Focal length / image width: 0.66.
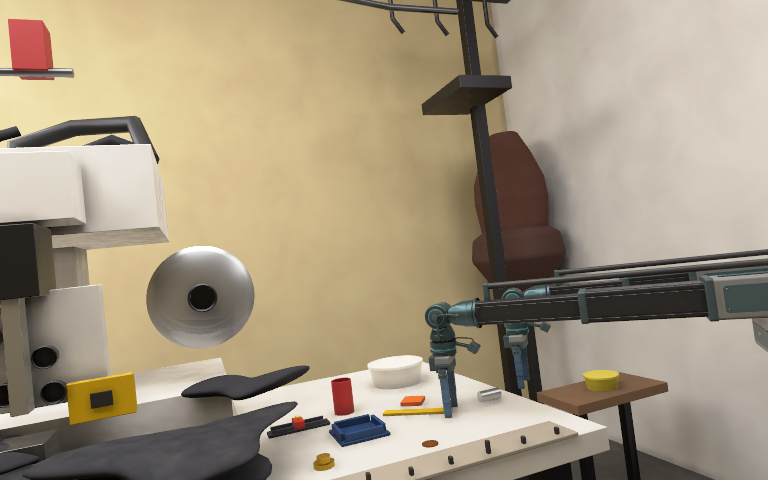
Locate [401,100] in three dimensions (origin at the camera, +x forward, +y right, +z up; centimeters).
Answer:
(325.4, 11.2, 88.9)

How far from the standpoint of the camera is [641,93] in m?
2.466

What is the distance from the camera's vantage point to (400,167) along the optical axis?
10.552ft

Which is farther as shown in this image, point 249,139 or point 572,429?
point 249,139

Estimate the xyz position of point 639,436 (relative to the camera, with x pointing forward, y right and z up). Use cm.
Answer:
(268.4, 134.3, -103.3)

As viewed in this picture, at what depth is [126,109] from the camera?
2698 mm

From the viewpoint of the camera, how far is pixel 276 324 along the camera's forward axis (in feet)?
9.449

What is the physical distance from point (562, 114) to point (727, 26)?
3.284 ft

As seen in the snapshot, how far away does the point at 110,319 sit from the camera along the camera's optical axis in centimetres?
259.8

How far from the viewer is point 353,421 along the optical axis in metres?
1.277

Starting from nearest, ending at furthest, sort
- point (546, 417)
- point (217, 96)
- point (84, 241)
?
point (546, 417) < point (84, 241) < point (217, 96)

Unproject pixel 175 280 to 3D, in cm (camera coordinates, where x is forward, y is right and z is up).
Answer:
(131.7, -53.8, -10.4)

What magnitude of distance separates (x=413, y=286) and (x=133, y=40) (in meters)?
2.092

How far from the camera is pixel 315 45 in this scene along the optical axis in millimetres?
3085

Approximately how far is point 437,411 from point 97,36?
2612 millimetres

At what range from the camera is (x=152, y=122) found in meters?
2.737

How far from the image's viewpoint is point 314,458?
3.643ft

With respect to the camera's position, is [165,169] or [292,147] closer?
[165,169]

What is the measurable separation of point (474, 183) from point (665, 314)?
2.124 metres

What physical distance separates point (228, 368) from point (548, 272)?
1.866 m

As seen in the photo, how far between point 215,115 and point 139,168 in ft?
5.808

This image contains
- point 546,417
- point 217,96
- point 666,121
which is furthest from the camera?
point 217,96
